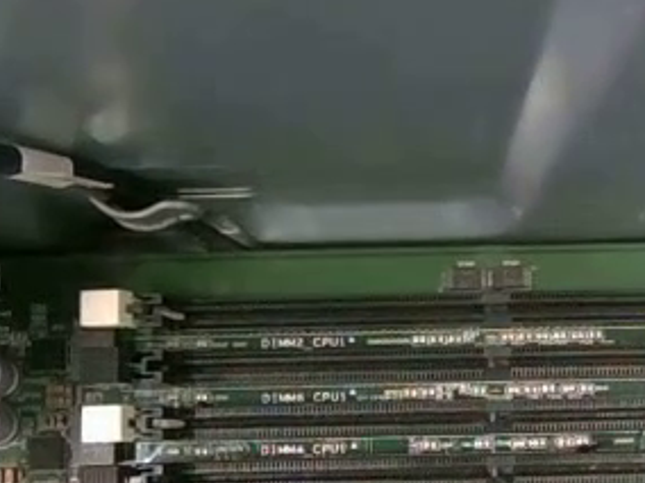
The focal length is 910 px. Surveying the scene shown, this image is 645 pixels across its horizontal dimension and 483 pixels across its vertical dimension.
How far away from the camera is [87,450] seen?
0.158 meters

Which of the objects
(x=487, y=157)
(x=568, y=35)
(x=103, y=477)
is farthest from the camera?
(x=103, y=477)

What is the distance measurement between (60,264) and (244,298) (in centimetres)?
3.7

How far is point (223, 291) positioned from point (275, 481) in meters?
0.038

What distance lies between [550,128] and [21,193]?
8.2 centimetres

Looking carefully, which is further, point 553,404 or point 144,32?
point 553,404

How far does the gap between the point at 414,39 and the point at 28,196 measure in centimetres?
7.8

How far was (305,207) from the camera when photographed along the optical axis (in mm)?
169

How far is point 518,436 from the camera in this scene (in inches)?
6.51

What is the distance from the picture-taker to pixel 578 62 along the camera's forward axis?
10.0 cm

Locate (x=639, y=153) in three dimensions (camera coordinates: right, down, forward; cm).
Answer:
(4.5, -1.3, 12.7)

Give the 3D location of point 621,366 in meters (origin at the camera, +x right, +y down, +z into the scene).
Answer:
(0.057, 0.024, 0.166)

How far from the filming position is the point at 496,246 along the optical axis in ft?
0.570

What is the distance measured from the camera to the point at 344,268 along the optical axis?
0.577ft

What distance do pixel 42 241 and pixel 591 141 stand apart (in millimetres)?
104

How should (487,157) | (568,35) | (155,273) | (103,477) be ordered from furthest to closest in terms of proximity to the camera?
(155,273) > (103,477) > (487,157) > (568,35)

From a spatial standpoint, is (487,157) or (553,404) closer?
(487,157)

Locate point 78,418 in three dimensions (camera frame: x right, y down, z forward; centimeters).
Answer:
(-4.2, 3.1, 15.8)

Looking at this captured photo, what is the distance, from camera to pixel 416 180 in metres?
0.150

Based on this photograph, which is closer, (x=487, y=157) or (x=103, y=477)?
(x=487, y=157)

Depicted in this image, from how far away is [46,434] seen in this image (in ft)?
0.576

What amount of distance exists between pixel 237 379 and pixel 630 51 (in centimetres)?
10.2

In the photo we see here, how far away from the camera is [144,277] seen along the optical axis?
7.06 inches
